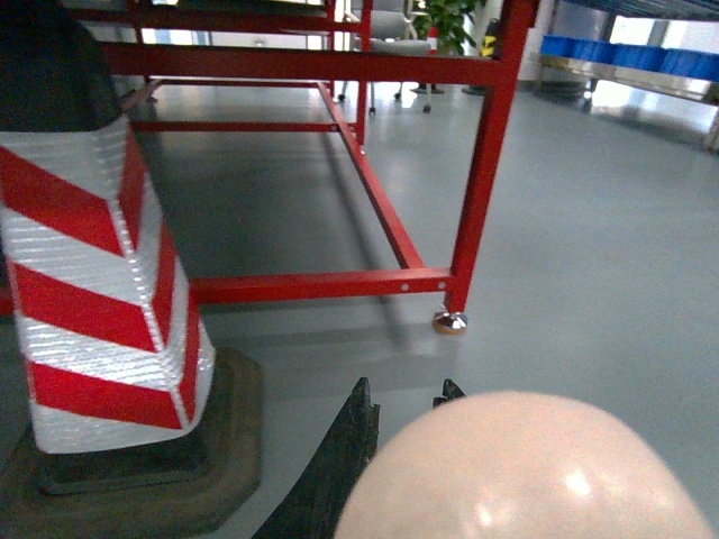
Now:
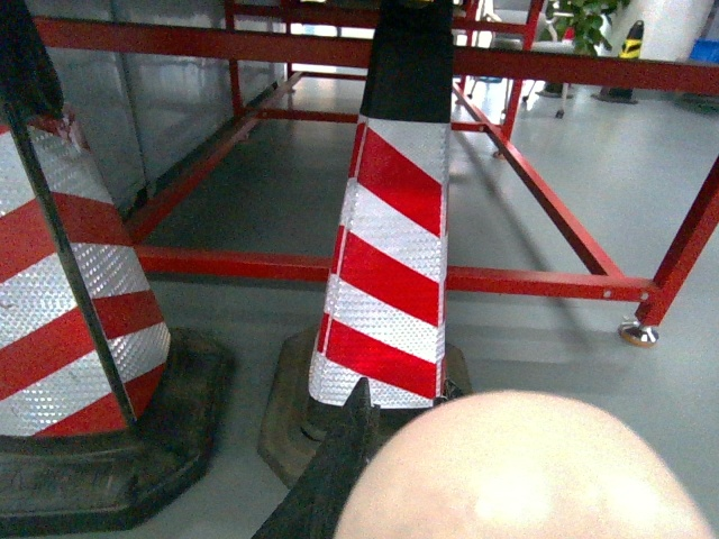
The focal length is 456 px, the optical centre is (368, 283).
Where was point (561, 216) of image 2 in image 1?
[381, 212]
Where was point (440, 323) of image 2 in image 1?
[162, 348]
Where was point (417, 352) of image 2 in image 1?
[141, 382]
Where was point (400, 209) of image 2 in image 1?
[66, 231]
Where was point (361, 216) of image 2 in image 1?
[20, 243]
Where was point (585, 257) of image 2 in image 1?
[397, 252]
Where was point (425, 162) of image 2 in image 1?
[76, 175]
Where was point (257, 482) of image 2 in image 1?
out of view
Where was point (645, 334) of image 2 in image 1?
[455, 321]
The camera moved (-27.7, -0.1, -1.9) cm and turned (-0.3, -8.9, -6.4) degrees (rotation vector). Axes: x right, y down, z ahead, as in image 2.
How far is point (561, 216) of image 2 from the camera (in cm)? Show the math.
Match in image 1: (381, 212)
Lens distortion: small
Corrected for the turn = (381, 212) rotated by (0.3, 8.9, 6.4) degrees = (461, 214)
Parallax in x = 461 − 561 = -100 px
Pixels from centre = 461 − 368 = 93 px
Depth = (focal length × move right − pixels from centre × move ahead) / parallax = (456 × (-27.7) − 93 × (-1.9)) / (-100) = (-12631.2 − (-176.7)) / (-100) = -12454.5 / (-100) = 124.5 cm
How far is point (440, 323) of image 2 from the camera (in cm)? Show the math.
Match in image 1: (162, 348)
Lens distortion: small
Corrected for the turn = (162, 348) rotated by (0.3, 8.9, 6.4) degrees = (237, 324)
Parallax in x = 237 − 440 = -203 px
Pixels from centre = 237 − 368 = -131 px
Depth = (focal length × move right − pixels from centre × move ahead) / parallax = (456 × (-27.7) − (-131) × (-1.9)) / (-203) = (-12631.2 − 248.9) / (-203) = -12880.1 / (-203) = 63.4 cm
